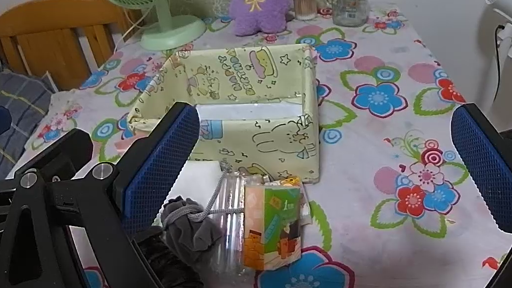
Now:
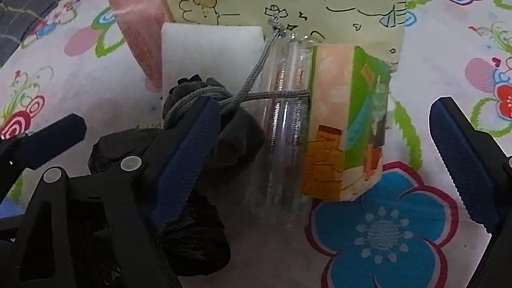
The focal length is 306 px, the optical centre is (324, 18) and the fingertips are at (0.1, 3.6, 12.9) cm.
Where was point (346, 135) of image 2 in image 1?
[263, 235]
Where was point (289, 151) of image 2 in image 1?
[238, 241]
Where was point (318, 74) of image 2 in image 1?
[247, 202]
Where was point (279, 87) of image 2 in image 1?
[229, 205]
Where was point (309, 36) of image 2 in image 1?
[251, 166]
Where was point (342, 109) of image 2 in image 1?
[260, 221]
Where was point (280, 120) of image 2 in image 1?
[231, 224]
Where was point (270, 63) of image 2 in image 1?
[223, 191]
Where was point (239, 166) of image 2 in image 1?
[209, 250]
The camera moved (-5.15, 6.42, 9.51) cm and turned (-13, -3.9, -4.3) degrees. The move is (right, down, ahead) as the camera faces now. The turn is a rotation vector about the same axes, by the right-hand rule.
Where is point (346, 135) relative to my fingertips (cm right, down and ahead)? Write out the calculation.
Same point in image 1: (263, 235)
Lens distortion: too large to triangulate
Depth ≈ 12.3 cm
Right of the camera ≈ 0.9 cm
Down from the camera ≈ 5.0 cm
Offset = (right, down, depth) − fingertips = (0.9, 5.0, 12.3) − (0.1, 3.6, 12.9) = (0.8, 1.4, -0.6) cm
Between the fingers? maybe
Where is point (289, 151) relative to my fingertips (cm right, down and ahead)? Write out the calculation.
Same point in image 1: (238, 241)
Lens distortion: too large to triangulate
Depth ≈ 14.0 cm
Right of the camera ≈ -1.7 cm
Down from the camera ≈ 6.5 cm
Offset = (right, down, depth) − fingertips = (-1.7, 6.5, 14.0) − (0.1, 3.6, 12.9) = (-1.8, 2.9, 1.1) cm
Between the fingers? no
